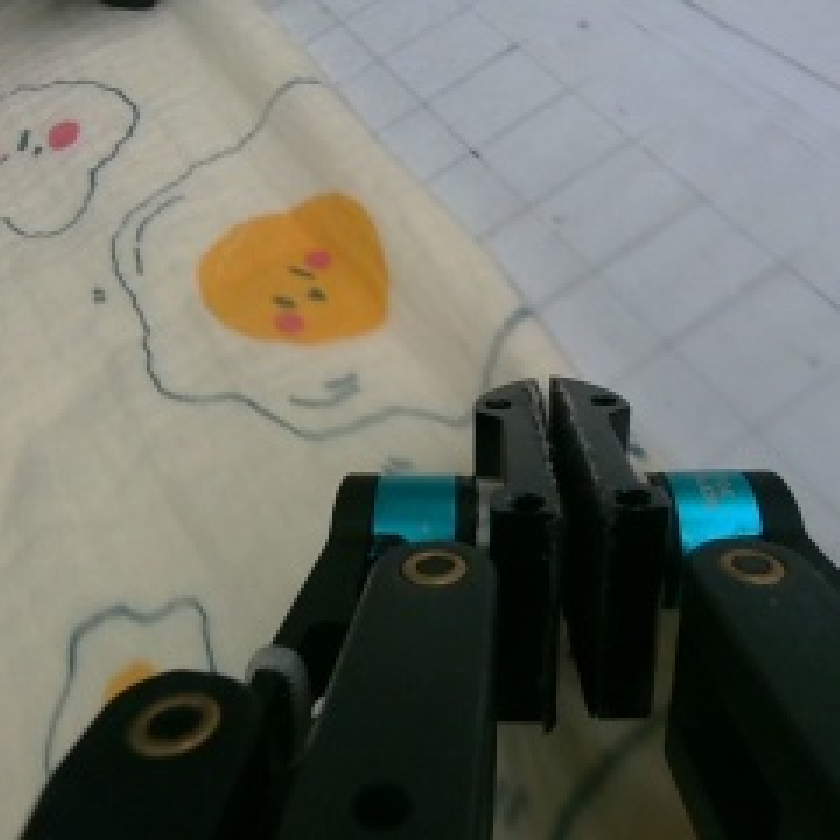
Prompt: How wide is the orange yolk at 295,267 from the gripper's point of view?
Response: 0.033 meters or so.

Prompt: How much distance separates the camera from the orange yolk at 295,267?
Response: Maybe 0.144 meters.

